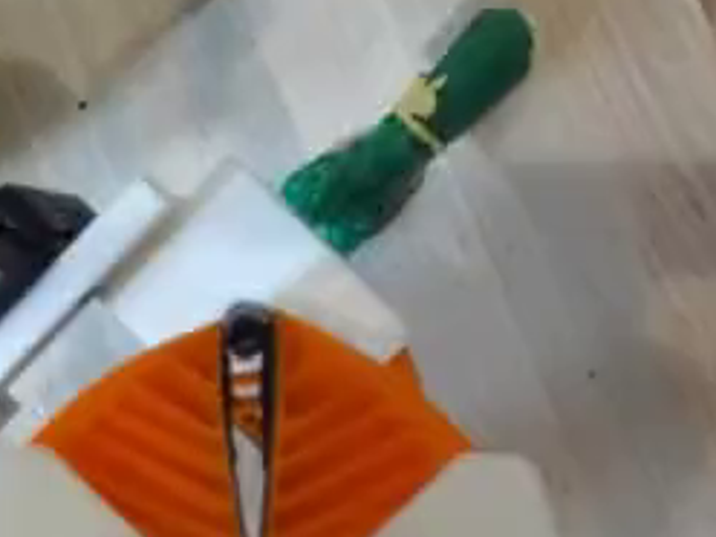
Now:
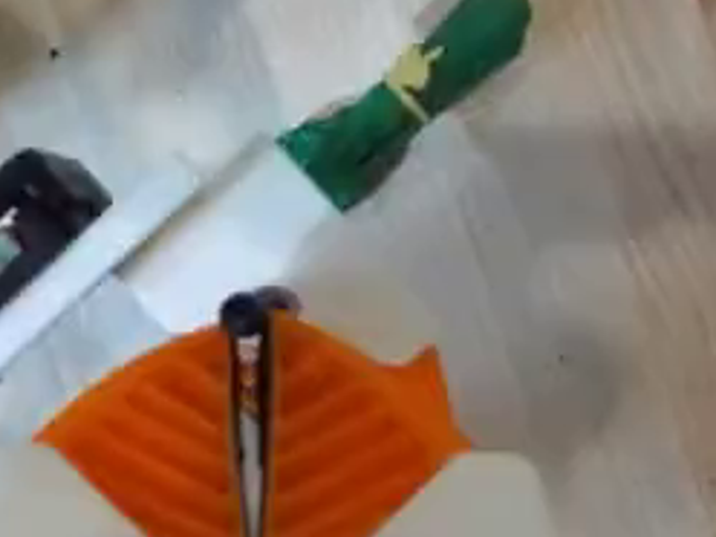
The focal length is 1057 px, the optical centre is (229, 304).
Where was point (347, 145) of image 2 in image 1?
[362, 175]
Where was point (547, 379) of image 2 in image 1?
[578, 397]
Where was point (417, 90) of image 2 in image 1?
[425, 118]
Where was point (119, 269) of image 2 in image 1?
[101, 291]
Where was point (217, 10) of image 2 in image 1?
[234, 54]
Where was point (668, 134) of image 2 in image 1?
[684, 146]
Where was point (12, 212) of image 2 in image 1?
out of view
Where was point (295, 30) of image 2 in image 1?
[309, 68]
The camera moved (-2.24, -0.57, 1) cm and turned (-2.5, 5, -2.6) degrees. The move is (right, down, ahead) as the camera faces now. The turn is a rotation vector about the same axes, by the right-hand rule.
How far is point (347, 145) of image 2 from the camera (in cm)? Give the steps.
Match in image 1: (362, 175)
Lens distortion: small
With the camera's turn undone = (362, 175) rotated by (2.5, -5, 2.6) degrees = (276, 133)
Disparity in x = 276 − 347 = -71 px
Pixels from centre = 276 − 229 = 47 px
Depth = (focal length × move right − pixels from centre × move ahead) ÷ disparity = (1057 × (-2.24) − 47 × 1) ÷ (-71) = (-2367.68 − 47) ÷ (-71) = -2414.68 ÷ (-71) = 34.0 cm
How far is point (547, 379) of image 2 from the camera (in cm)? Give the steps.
Match in image 1: (578, 397)
Lens distortion: small
With the camera's turn undone = (578, 397) rotated by (2.5, -5, 2.6) degrees = (474, 362)
Disparity in x = 474 − 547 = -73 px
Pixels from centre = 474 − 229 = 245 px
Depth = (focal length × move right − pixels from centre × move ahead) ÷ disparity = (1057 × (-2.24) − 245 × 1) ÷ (-73) = (-2367.68 − 245) ÷ (-73) = -2612.68 ÷ (-73) = 35.8 cm
